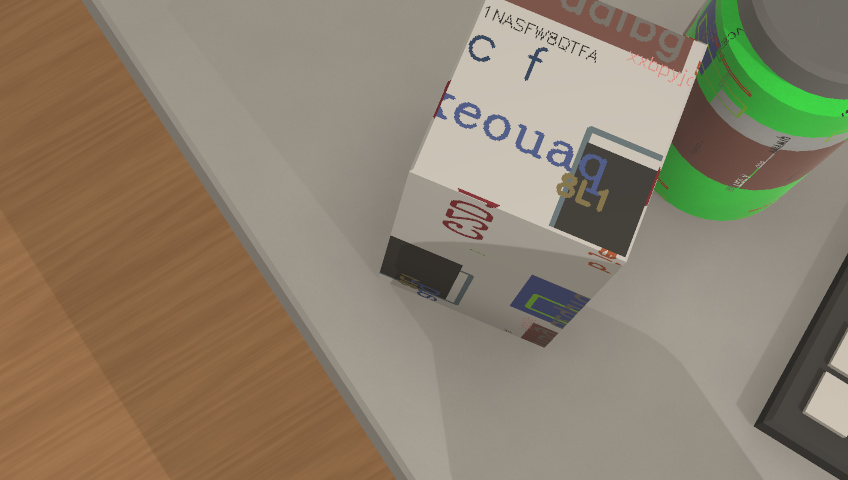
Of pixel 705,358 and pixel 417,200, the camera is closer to pixel 417,200.
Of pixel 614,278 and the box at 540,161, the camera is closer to the box at 540,161.
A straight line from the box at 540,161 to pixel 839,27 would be 8.9cm long.
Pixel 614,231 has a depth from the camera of 38.5cm.
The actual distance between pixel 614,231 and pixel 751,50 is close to 6.9cm.
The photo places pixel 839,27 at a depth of 39.4cm.
